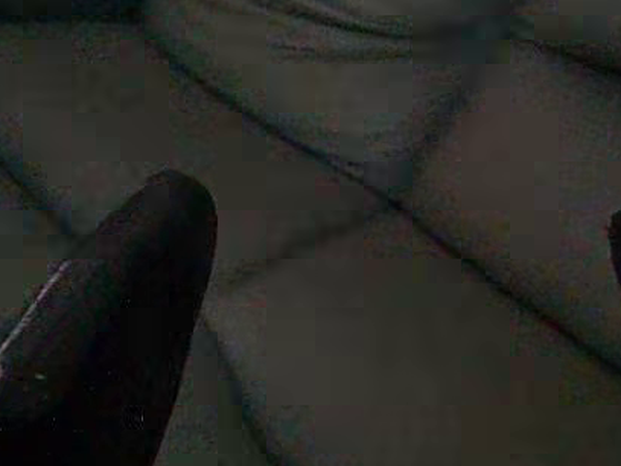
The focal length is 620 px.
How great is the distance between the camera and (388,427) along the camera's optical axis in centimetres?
46.5

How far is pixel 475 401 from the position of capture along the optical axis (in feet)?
1.603

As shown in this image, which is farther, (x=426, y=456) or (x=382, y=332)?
(x=382, y=332)

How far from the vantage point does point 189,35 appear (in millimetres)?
800

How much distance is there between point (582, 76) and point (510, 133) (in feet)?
0.281

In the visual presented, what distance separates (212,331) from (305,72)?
0.334 meters

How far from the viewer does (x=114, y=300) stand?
6.7 cm

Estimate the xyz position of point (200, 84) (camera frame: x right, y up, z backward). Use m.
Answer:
(-0.141, 0.192, -0.797)

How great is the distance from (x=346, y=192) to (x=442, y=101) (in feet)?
0.470

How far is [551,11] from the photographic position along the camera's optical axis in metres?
0.570

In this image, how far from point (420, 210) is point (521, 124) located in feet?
0.463

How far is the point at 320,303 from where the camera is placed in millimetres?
545

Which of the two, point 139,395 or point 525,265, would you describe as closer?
point 139,395

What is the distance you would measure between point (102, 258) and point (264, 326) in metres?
0.452

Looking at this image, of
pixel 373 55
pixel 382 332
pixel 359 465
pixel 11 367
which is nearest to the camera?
pixel 11 367

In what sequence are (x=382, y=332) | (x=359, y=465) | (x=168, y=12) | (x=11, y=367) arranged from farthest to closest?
(x=168, y=12), (x=382, y=332), (x=359, y=465), (x=11, y=367)

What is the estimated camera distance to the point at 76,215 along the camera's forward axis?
598mm

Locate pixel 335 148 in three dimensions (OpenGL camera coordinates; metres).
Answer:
(0.030, 0.098, -0.704)

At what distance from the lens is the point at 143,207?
92mm

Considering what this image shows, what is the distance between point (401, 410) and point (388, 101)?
0.340 meters

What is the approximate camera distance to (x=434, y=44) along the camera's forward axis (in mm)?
642

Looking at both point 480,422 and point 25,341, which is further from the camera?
point 480,422

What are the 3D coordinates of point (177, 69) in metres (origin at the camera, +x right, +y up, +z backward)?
(-0.176, 0.218, -0.821)
